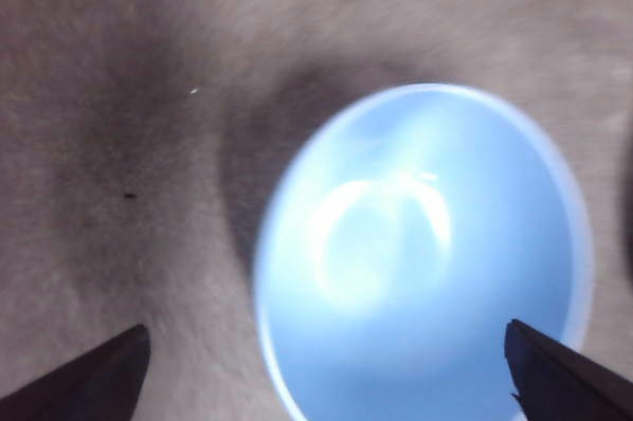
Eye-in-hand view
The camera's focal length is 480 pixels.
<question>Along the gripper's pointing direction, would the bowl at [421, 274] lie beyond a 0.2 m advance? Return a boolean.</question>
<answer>False</answer>
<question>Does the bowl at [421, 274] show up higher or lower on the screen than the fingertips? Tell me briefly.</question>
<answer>The bowl at [421, 274] is higher in the image.</answer>
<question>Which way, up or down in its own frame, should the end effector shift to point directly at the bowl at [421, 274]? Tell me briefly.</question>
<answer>Shift down.</answer>
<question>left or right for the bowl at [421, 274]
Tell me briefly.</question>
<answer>The bowl at [421, 274] is positioned to the gripper's right.</answer>
